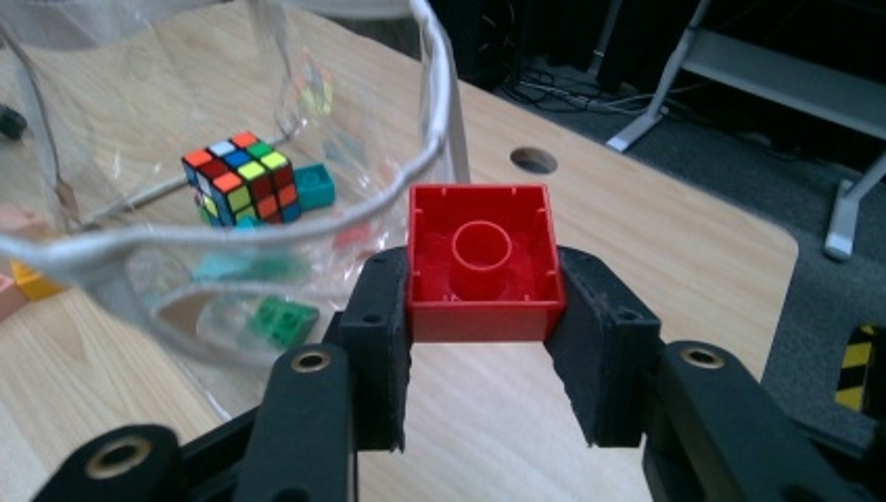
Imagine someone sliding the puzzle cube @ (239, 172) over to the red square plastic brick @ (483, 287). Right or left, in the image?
right
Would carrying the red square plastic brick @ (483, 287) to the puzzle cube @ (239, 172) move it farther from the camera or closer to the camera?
farther
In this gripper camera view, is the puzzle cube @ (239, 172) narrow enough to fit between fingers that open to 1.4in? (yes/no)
No.
